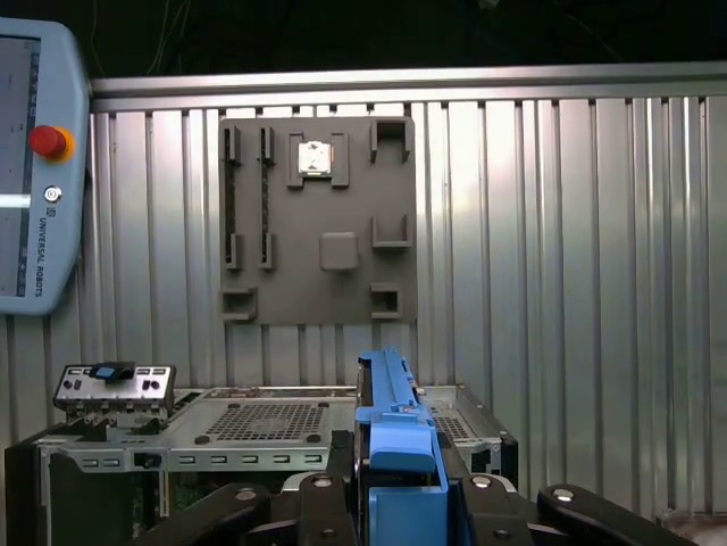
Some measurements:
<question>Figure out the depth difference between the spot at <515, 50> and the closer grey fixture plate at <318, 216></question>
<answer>82.8cm</answer>
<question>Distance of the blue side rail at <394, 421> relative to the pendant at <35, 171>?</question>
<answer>48.5cm</answer>
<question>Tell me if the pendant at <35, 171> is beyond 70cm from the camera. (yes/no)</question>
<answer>no</answer>
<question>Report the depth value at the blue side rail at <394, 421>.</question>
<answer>13.1cm</answer>
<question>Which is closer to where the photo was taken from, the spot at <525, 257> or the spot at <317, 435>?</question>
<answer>the spot at <317, 435></answer>
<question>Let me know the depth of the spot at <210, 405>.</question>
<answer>41.1cm</answer>
